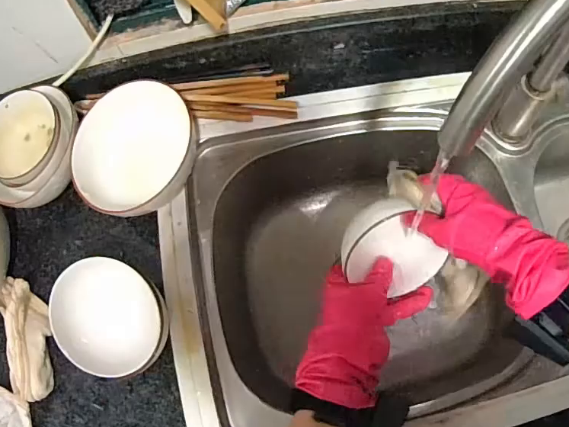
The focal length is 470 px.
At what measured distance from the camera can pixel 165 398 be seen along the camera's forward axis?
1.555 ft

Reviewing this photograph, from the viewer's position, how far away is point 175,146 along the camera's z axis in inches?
18.56

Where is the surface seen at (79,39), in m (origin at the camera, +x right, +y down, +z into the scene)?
(-0.271, -0.202, 0.520)

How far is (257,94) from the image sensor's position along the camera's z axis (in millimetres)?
557

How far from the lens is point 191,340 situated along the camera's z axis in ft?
1.592

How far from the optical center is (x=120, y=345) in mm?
399

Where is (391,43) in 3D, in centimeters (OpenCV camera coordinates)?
(12.5, -20.9, 53.5)

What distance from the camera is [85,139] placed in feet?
1.637

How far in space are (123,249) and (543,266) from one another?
44.6cm

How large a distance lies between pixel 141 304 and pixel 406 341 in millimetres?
376

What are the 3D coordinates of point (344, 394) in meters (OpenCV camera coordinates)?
(0.043, 0.151, 0.368)

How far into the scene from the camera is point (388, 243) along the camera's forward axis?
0.502 metres

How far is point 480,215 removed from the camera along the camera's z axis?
1.277 ft

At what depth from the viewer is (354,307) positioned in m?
0.412
